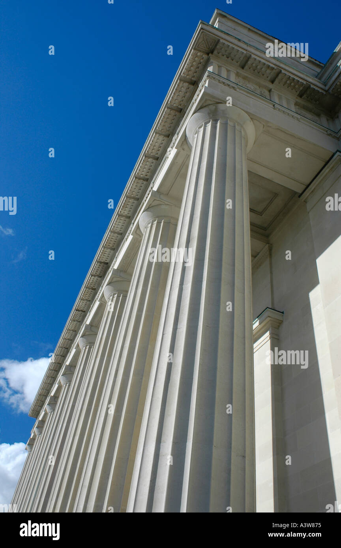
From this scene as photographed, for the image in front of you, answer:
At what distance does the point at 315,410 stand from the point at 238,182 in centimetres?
1142

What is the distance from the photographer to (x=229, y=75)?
28.4m

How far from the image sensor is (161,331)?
16766mm

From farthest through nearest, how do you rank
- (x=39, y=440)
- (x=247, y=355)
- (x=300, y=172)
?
(x=39, y=440)
(x=300, y=172)
(x=247, y=355)

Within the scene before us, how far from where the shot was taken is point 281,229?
3306 centimetres

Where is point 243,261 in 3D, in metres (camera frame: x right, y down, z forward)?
(2.94, -0.50, 18.28)

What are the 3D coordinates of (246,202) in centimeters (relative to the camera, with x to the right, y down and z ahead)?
(363, -339, 2152)

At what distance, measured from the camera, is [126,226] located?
1658 inches

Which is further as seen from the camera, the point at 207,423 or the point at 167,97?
the point at 167,97

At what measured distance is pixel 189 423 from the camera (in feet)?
42.9

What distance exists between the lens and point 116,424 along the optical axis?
2327cm

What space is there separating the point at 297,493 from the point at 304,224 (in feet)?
53.7

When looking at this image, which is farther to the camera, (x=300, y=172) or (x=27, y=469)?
(x=27, y=469)

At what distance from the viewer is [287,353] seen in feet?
85.7

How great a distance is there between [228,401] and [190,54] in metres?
23.8

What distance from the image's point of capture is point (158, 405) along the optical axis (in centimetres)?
1426

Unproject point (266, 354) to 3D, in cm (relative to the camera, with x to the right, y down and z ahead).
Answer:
(583, 485, 2730)

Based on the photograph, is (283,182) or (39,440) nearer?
(283,182)

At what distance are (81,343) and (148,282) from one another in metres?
23.5

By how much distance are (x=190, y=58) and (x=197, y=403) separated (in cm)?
2391

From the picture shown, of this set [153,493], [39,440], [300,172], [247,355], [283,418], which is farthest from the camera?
[39,440]

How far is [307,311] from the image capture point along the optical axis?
25.6m

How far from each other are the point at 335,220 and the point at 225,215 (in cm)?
823
